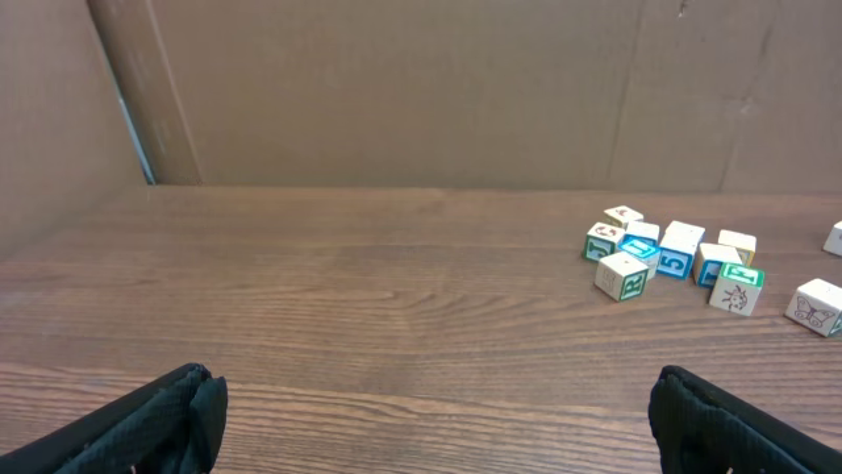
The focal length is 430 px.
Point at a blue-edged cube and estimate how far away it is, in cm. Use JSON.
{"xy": [636, 248], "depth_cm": 40.5}
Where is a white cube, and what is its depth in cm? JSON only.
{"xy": [741, 241], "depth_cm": 40.6}
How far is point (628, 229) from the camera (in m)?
0.436
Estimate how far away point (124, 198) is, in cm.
65.5
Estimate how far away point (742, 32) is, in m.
0.483
